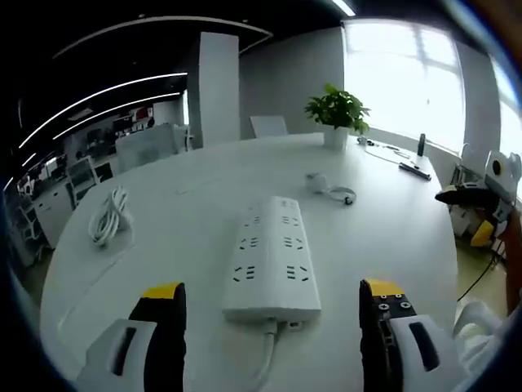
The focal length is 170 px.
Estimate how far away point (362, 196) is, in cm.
36.0
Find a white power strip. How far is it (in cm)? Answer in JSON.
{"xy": [271, 278], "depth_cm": 15.1}
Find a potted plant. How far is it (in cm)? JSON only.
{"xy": [338, 109], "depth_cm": 72.1}
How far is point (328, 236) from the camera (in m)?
0.247
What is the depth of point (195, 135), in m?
2.578
